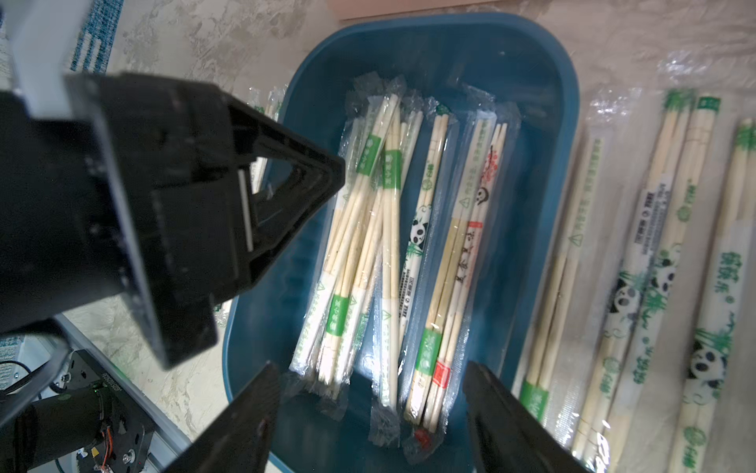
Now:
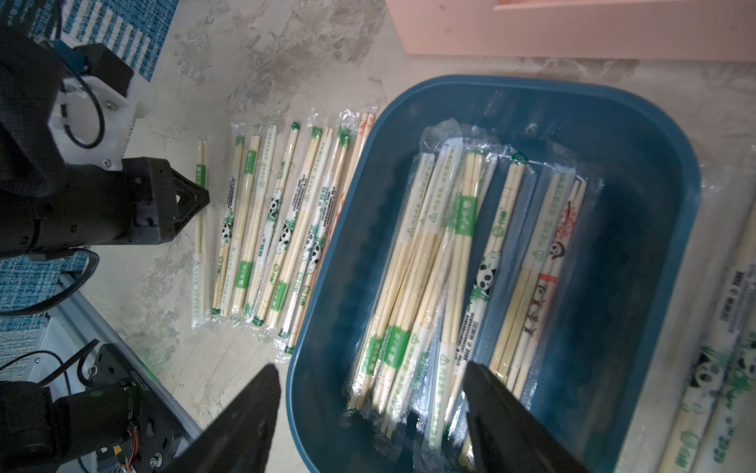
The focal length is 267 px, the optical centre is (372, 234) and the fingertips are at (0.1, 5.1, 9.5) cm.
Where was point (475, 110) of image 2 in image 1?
[393, 64]
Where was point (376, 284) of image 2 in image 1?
[317, 253]
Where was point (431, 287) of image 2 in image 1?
[366, 248]
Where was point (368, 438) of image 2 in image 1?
[315, 404]
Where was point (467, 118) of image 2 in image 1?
[388, 74]
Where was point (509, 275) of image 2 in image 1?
[440, 227]
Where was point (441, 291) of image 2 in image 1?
[377, 249]
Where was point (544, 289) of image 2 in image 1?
[472, 235]
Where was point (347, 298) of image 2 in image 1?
[293, 269]
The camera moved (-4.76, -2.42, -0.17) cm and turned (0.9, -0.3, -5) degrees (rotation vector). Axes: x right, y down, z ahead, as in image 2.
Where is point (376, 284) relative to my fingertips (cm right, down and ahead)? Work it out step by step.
Match in image 1: (317, 253)
Lens distortion: small
Without the rotation = (317, 253) rotated by (-0.9, 0.3, 5) degrees = (317, 252)
Parallax in x = 317 − 376 = -59 px
Pixels from centre = 317 − 372 = -55 px
Depth = (focal length × move right − pixels from centre × move ahead) / parallax = (267 × (-4.76) − (-55) × (-0.17)) / (-59) = (-1270.92 − 9.35) / (-59) = -1280.27 / (-59) = 21.7 cm
Right of the camera ≈ 0.3 cm
Down from the camera ≈ 3.8 cm
From the fingertips = (right, down, depth) − fingertips = (0.3, 3.8, 21.7) − (0.1, 5.1, 9.5) = (0.2, -1.3, 12.2) cm
Between the fingers? no
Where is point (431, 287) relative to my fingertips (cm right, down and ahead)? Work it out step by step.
Match in image 1: (366, 248)
Lens distortion: small
Without the rotation = (366, 248) rotated by (-0.9, 0.3, 5) degrees = (366, 252)
Parallax in x = 366 − 431 = -65 px
Pixels from centre = 366 − 372 = -6 px
Depth = (focal length × move right − pixels from centre × move ahead) / parallax = (267 × (-4.76) − (-6) × (-0.17)) / (-65) = (-1270.92 − 1.02) / (-65) = -1271.94 / (-65) = 19.6 cm
Right of the camera ≈ 4.3 cm
Down from the camera ≈ 3.6 cm
From the fingertips = (right, down, depth) − fingertips = (4.3, 3.6, 19.6) − (0.1, 5.1, 9.5) = (4.2, -1.5, 10.1) cm
Between the fingers? no
